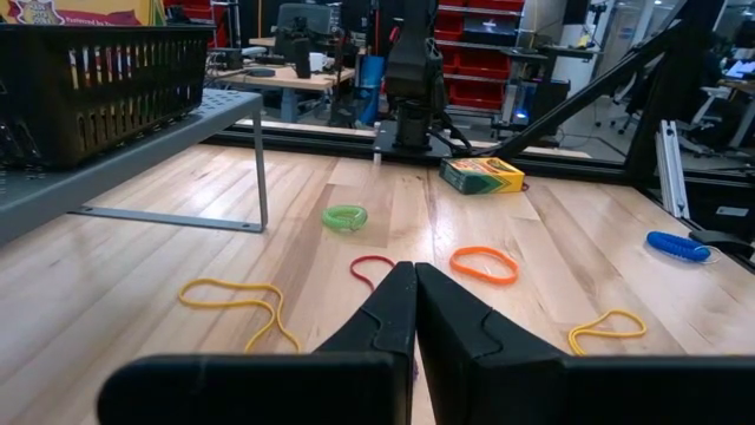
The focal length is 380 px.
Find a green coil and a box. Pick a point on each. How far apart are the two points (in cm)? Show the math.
Green coil: pixel (345, 217), depth: about 42.9 cm
Box: pixel (478, 176), depth: about 52.0 cm
Gap in the image plane: about 18.2 cm
Depth gap = 52.0 - 42.9 = 9.1 cm
Total distance = sqrt(gap in the image plane^2 + depth gap^2) = sqrt(18.2^2 + 9.1^2) = 20.3 cm
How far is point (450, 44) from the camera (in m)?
3.740
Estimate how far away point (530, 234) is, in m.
0.432
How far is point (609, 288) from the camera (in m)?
0.348
